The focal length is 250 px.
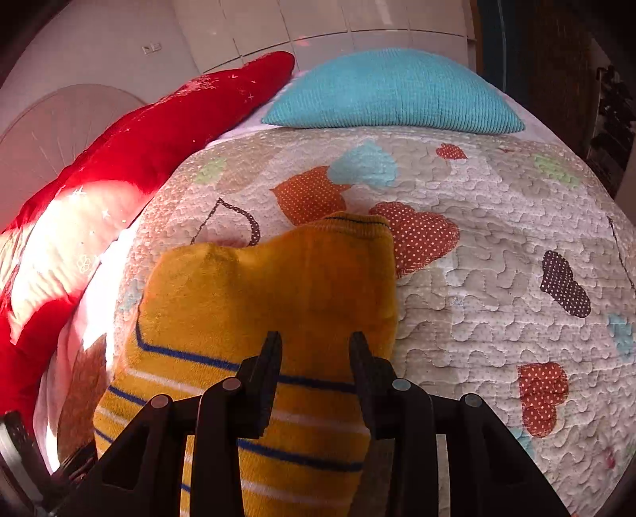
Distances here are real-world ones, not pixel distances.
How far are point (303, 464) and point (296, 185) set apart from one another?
0.286 metres

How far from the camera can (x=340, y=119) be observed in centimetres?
33.3

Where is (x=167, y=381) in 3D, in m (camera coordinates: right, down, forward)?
(-0.099, 0.073, 0.132)

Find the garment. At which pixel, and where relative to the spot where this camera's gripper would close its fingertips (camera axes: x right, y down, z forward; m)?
[270, 302], offset (-0.031, -0.017, 0.036)

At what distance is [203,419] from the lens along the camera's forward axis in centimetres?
6.1

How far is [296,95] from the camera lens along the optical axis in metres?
0.316

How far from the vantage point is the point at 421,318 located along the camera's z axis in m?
0.164

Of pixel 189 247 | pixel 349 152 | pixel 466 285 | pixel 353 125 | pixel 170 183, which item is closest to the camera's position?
pixel 466 285

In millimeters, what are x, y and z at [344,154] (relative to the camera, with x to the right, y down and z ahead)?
(42, -162, 303)

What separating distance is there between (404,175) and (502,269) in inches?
6.25

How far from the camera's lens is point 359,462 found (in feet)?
0.315

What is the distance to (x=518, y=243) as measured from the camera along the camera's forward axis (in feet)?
0.566

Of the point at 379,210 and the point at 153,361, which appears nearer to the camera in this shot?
the point at 153,361

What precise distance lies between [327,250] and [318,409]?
0.109 metres

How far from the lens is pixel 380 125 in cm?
33.6

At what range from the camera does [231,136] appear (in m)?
0.481

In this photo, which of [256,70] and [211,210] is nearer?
[211,210]

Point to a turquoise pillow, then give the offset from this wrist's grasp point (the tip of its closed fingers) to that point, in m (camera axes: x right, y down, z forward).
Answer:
(393,95), offset (0.118, -0.303, 0.150)

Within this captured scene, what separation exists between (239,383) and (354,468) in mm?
76
